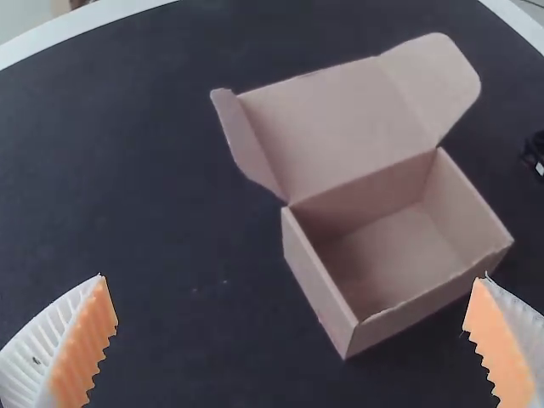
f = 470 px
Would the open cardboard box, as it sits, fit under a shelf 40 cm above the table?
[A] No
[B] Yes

B

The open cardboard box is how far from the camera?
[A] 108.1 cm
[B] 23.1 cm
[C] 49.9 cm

C

